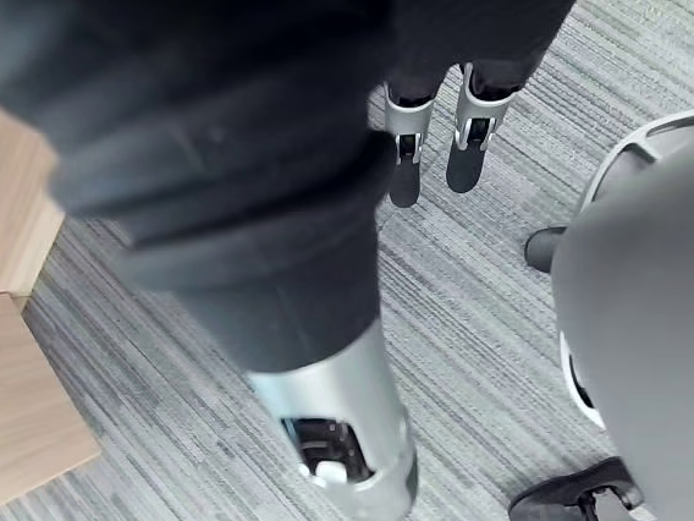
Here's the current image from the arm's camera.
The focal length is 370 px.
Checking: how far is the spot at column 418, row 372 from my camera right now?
0.577 metres.

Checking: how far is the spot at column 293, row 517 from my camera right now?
0.656 metres.

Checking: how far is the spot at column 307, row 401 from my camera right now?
0.052 metres.

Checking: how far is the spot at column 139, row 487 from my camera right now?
0.777 metres.

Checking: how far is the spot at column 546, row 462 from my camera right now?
0.523 metres.

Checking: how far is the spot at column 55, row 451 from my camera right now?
0.698 metres.

